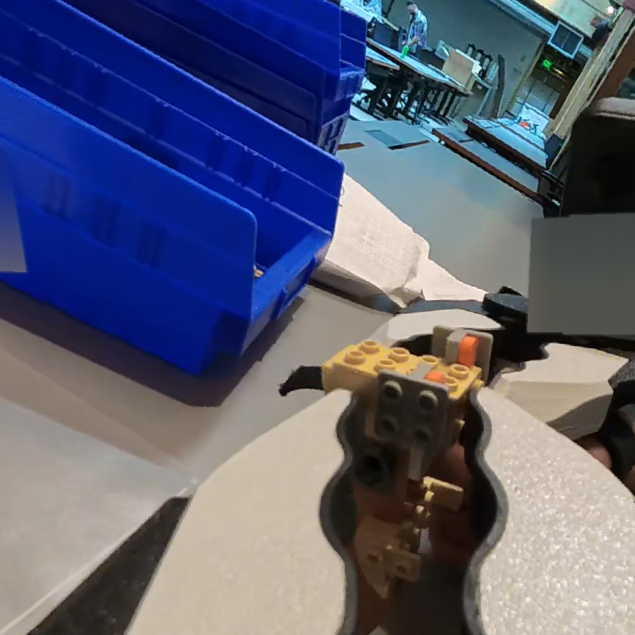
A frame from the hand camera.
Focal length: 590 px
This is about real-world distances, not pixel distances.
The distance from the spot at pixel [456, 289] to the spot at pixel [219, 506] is 0.54 m.
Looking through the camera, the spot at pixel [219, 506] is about 0.09 m away.
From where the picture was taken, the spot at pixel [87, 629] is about 0.07 m away.
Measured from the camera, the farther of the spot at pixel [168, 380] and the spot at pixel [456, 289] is the spot at pixel [456, 289].
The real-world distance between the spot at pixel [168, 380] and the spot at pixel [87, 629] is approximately 0.27 m.
